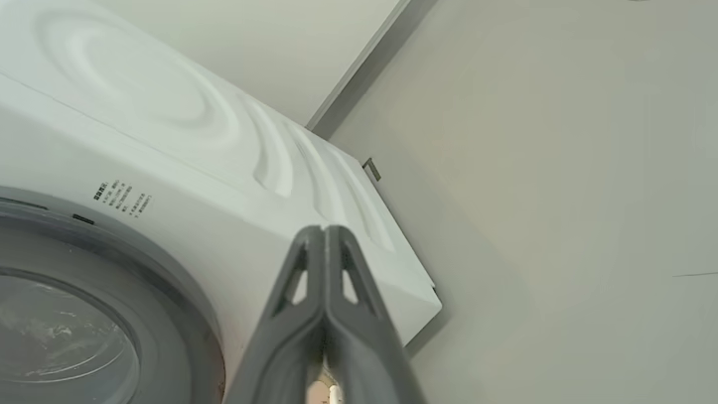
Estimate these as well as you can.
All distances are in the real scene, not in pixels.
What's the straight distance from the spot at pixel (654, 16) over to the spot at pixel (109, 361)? 0.773 m
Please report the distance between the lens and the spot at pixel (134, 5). 0.876 m
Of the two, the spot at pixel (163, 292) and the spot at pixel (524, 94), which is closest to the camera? The spot at pixel (163, 292)
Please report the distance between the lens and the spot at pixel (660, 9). 0.621 m
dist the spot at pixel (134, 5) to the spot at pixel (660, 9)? 0.839 m
